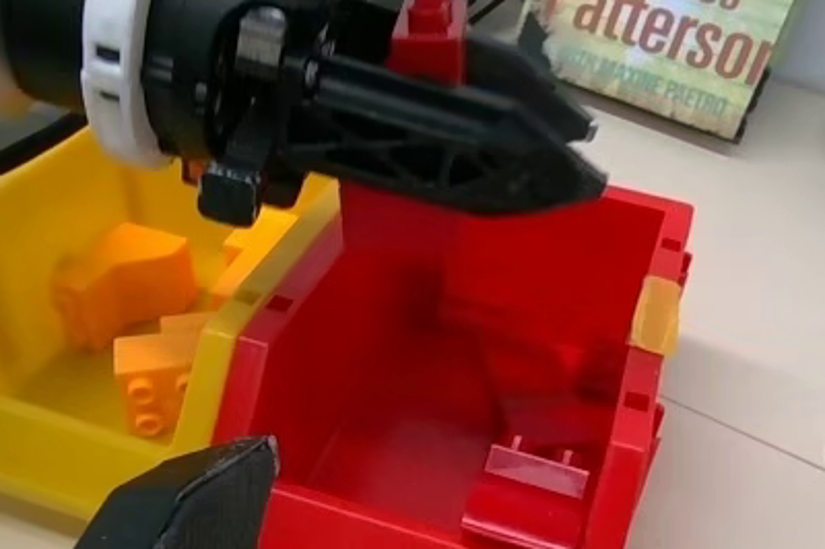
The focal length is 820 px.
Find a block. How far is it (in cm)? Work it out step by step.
Location: (432, 29)
Endpoints: (396, 22), (464, 36)
Size in pixels = √((464 − 396)² + (36 − 22)²) = 69 px
Physical size ≈ 1.6 cm
Distance from the camera = focal length × physical size / size in pixels = 820 × 1.6 / 69 = 19.0 cm
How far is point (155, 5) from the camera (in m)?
0.16
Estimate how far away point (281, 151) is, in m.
0.18
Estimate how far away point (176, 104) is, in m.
0.17
